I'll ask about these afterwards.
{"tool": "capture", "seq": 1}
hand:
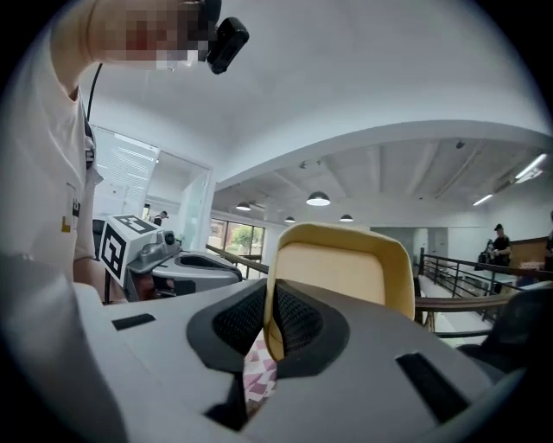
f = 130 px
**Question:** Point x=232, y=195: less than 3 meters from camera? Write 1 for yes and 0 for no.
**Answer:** 0

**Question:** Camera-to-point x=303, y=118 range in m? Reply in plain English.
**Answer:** As far as I can tell, point x=303, y=118 is 1.21 meters from the camera.

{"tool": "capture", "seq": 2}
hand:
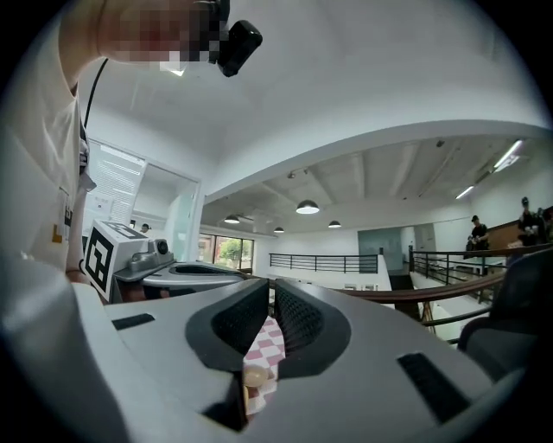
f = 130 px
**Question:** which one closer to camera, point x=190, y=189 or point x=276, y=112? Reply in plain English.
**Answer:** Measured from the camera, the closer of point x=190, y=189 and point x=276, y=112 is point x=276, y=112.

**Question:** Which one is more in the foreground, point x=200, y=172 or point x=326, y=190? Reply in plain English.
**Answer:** Checking point x=200, y=172 against point x=326, y=190, the one with less depth is point x=200, y=172.

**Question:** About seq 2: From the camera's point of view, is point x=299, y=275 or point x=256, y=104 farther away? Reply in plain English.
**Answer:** From the camera's viewpoint, the farther of point x=256, y=104 and point x=299, y=275 is point x=299, y=275.

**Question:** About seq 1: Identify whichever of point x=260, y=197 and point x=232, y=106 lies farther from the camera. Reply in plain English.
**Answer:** Given point x=260, y=197 and point x=232, y=106, the farther one from the lens is point x=260, y=197.

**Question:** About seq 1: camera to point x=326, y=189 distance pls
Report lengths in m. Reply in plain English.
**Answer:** The depth at point x=326, y=189 is 5.23 meters.

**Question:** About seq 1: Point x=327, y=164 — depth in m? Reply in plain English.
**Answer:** Along the camera's viewing axis, point x=327, y=164 is 3.63 meters out.

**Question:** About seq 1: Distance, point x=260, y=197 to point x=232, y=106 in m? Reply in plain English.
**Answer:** The Euclidean distance from point x=260, y=197 to point x=232, y=106 measures 4.50 meters.

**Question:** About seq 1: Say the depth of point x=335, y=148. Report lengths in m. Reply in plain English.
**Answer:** Relative to the camera, point x=335, y=148 sits at a depth of 1.06 meters.

